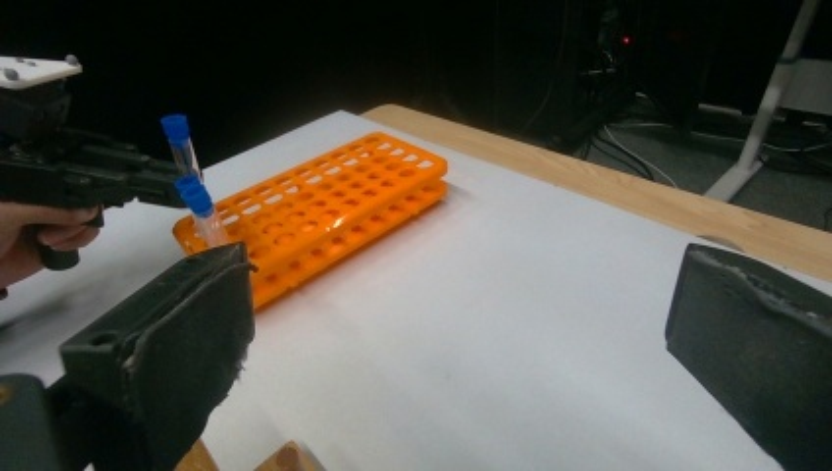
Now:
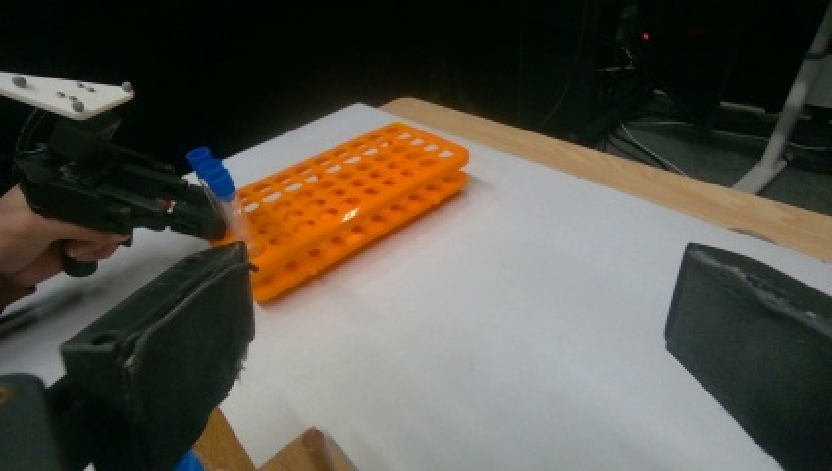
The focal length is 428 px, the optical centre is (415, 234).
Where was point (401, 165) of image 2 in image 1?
[381, 176]
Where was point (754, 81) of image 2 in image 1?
[730, 84]
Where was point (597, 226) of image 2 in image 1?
[573, 235]
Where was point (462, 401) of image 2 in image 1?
[438, 412]
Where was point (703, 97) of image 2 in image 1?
[682, 100]
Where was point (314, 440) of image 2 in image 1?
[289, 457]
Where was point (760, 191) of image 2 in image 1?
[736, 192]
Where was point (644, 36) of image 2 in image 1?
[625, 40]
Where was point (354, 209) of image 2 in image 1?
[334, 219]
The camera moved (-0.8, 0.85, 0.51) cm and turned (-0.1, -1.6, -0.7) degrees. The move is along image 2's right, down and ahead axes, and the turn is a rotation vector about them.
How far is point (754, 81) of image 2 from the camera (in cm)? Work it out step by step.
In image 1: (730, 84)
Lens distortion: small
Corrected for the turn = (730, 84) rotated by (0.1, 1.6, 0.7) degrees = (751, 84)
Disparity in x = 751 - 754 = -3 px, too small to triangulate
Depth ≈ 171.1 cm
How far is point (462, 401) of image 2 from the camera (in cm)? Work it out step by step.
In image 1: (438, 412)
Lens distortion: small
Corrected for the turn = (438, 412) rotated by (0.1, 1.6, 0.7) degrees = (448, 412)
Disparity in x = 448 - 462 = -14 px
Pixels from centre = 448 - 415 = 33 px
Depth = (focal length * move right - pixels from centre * move ahead) / disparity = (428 * (-0.8) - 33 * 0.51) / (-14) = (-342.4 - 16.83) / (-14) = -359.23 / (-14) = 25.7 cm
